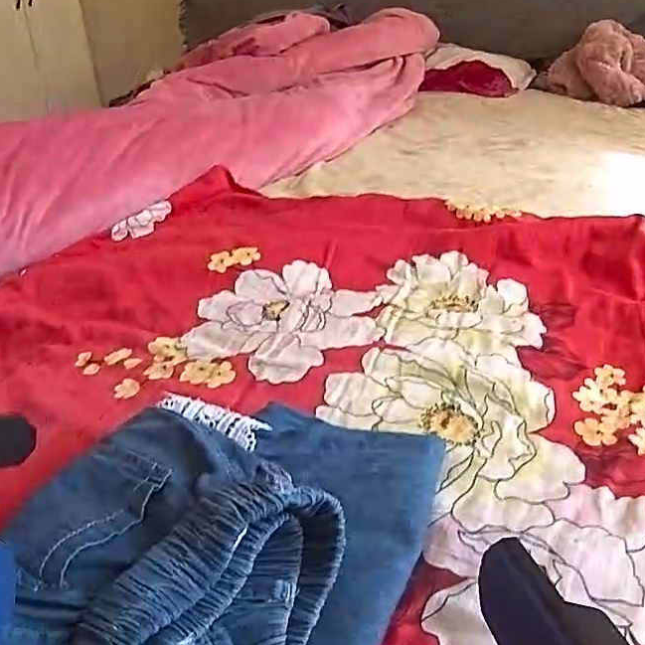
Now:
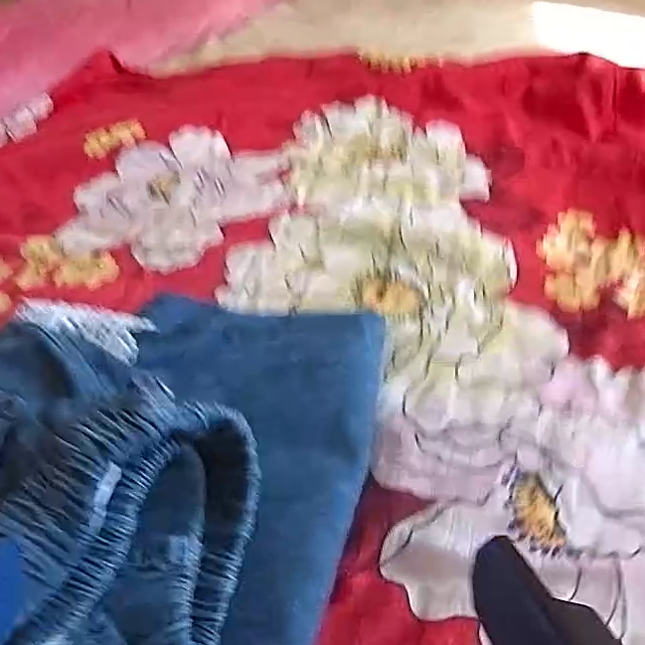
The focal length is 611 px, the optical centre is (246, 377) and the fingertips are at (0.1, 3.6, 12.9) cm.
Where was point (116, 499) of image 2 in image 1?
[242, 548]
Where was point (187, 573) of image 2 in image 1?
[286, 606]
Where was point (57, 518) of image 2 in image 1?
[201, 555]
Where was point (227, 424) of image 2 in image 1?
[327, 506]
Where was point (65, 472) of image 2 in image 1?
[212, 523]
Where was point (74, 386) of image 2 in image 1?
[213, 465]
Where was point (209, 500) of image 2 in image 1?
[304, 560]
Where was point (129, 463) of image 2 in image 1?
[254, 524]
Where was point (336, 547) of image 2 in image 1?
[391, 604]
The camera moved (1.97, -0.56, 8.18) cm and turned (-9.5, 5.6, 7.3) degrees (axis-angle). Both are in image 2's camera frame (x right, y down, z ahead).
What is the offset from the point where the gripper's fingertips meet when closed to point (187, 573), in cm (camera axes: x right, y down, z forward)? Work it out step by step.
Match in image 1: (286, 606)
Lens distortion: too large to triangulate
Depth by eye ≈ 18.2 cm
Right of the camera ≈ -1.8 cm
Down from the camera ≈ 6.1 cm
Offset = (right, down, depth) − fingertips = (-1.8, 6.1, 18.2) − (0.1, 3.6, 12.9) = (-1.9, 2.5, 5.3) cm
Would the fingertips close on that exact spot? no
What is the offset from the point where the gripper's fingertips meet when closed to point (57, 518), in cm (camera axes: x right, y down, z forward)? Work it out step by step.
Match in image 1: (201, 555)
Lens distortion: too large to triangulate
Depth by eye ≈ 17.2 cm
Right of the camera ≈ -5.6 cm
Down from the camera ≈ 4.2 cm
Offset = (right, down, depth) − fingertips = (-5.6, 4.2, 17.2) − (0.1, 3.6, 12.9) = (-5.7, 0.6, 4.3) cm
Would the fingertips close on that exact spot? no
